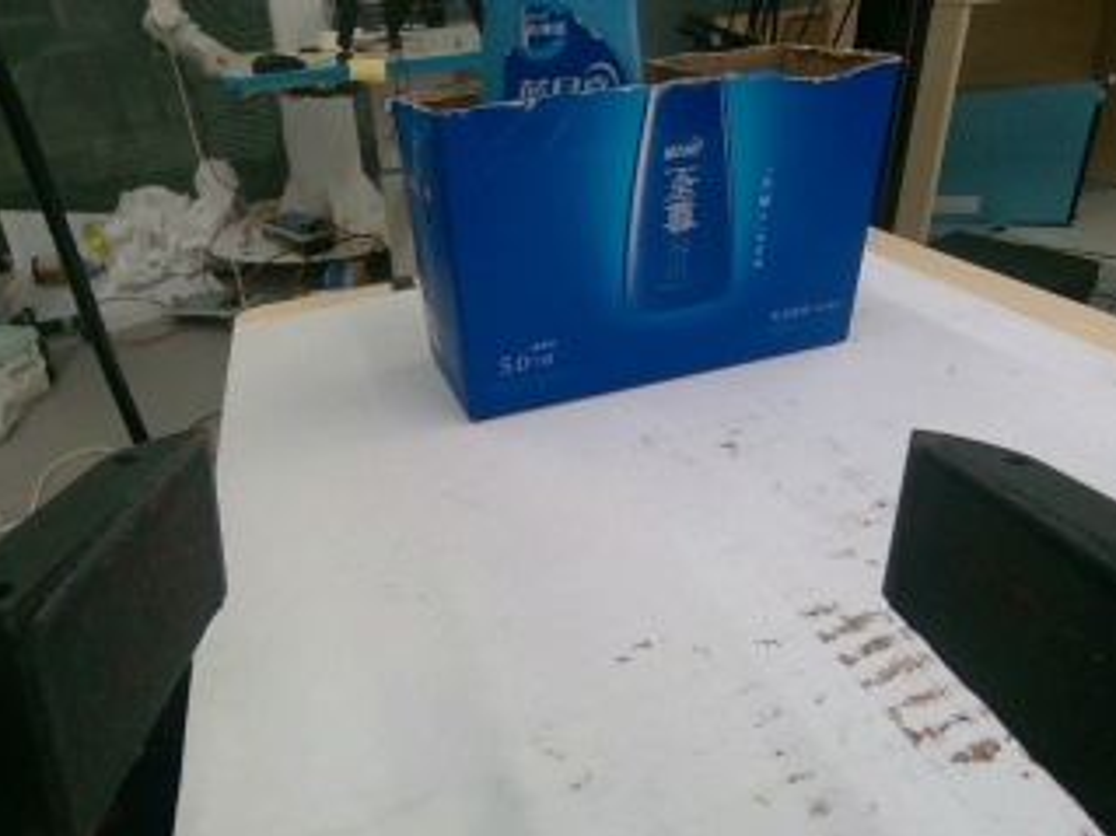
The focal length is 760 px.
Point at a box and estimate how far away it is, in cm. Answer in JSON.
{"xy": [638, 215], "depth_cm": 39.3}
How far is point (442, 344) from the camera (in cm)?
45.6
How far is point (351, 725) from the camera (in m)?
0.259
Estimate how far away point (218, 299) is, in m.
2.828
